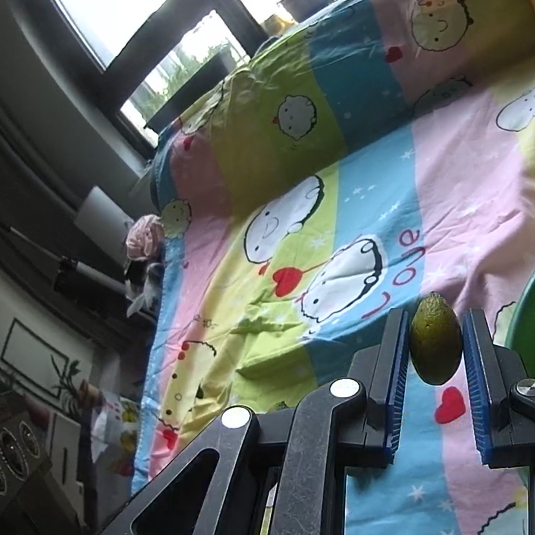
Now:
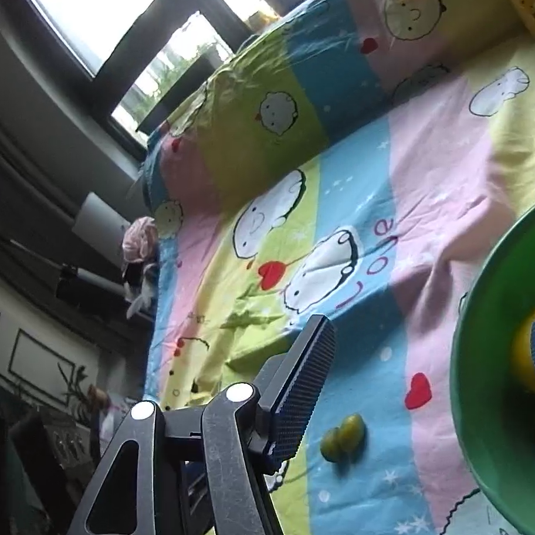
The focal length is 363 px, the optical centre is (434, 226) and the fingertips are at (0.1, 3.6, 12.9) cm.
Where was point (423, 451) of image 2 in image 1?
[454, 467]
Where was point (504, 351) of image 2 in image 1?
out of view
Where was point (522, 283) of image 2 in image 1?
out of view
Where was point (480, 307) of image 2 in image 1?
[527, 322]
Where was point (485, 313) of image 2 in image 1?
[531, 328]
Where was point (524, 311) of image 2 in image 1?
out of view
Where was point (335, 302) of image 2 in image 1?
[359, 313]
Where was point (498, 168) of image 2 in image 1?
[530, 183]
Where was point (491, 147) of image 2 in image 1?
[523, 162]
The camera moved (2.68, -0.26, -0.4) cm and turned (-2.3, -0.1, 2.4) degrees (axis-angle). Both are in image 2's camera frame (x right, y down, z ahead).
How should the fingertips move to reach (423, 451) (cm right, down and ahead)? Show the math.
Match in image 1: (454, 467)
Lens distortion: too large to triangulate
Depth: about 20.3 cm
Right of the camera: about -0.7 cm
Down from the camera: about 14.7 cm
Offset = (right, down, depth) - fingertips = (-0.7, 14.7, 20.3) - (0.1, 3.6, 12.9) = (-0.8, 11.1, 7.4) cm
Between the fingers? no
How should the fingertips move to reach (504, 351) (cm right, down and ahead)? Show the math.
Match in image 1: out of view, so can't triangulate
Depth: about 19.3 cm
Right of the camera: about 3.9 cm
Down from the camera: about 7.0 cm
Offset = (right, down, depth) - fingertips = (3.9, 7.0, 19.3) - (0.1, 3.6, 12.9) = (3.8, 3.4, 6.4) cm
Between the fingers? no
